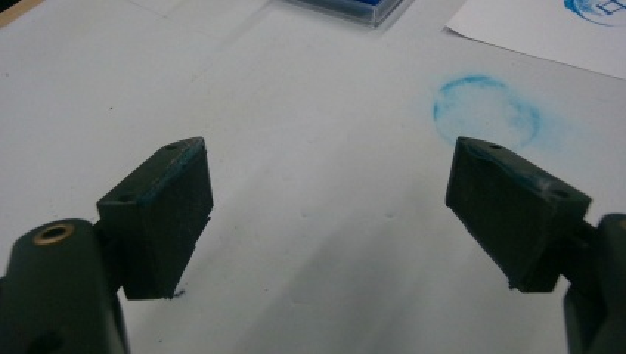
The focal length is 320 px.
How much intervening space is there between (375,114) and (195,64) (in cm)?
12.7

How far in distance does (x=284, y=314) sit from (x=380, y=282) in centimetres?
3.8

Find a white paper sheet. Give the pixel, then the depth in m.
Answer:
(545, 25), 0.172 m

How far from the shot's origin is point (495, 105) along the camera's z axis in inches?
5.97

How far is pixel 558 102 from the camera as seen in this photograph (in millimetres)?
146

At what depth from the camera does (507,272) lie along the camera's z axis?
7.9 cm

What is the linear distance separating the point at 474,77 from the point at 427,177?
66mm

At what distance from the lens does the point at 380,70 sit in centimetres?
17.7

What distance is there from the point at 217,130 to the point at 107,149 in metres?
0.068

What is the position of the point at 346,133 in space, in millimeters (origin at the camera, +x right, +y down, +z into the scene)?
(17, -21, 159)

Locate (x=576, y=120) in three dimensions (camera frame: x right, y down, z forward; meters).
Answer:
(0.117, -0.025, 0.140)

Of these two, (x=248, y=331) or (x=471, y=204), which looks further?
(x=248, y=331)

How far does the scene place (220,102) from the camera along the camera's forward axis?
0.612 ft

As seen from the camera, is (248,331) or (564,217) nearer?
(564,217)

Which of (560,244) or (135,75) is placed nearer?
(560,244)

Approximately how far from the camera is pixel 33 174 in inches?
7.23

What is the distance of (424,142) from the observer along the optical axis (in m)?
0.148

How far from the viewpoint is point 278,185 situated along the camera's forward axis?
0.150 meters
